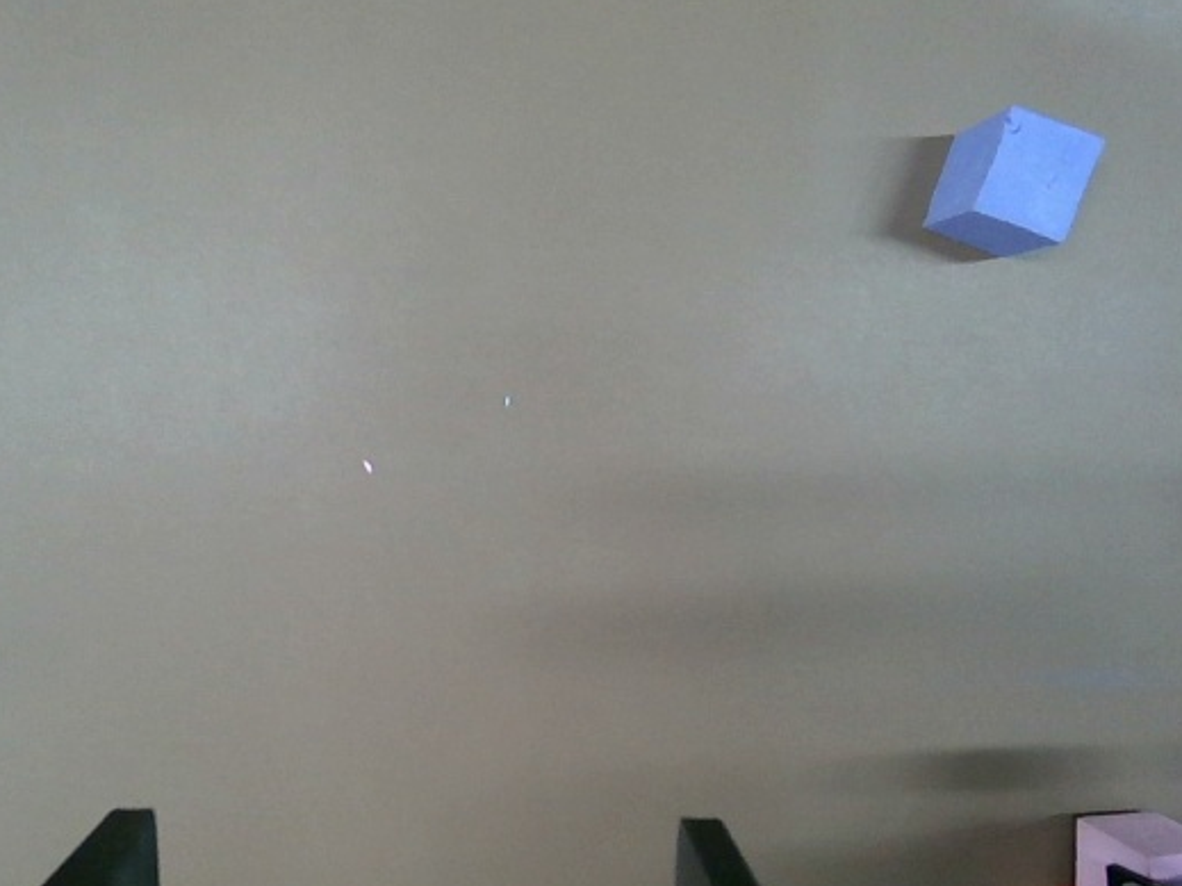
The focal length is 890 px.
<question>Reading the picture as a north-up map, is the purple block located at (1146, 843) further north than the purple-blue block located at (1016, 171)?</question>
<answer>No</answer>
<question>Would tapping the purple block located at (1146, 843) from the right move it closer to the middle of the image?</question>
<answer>Yes</answer>
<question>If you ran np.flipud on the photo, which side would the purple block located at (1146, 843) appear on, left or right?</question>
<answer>Right</answer>
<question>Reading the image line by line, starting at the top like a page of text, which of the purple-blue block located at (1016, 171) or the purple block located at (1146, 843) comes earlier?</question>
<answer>The purple-blue block</answer>
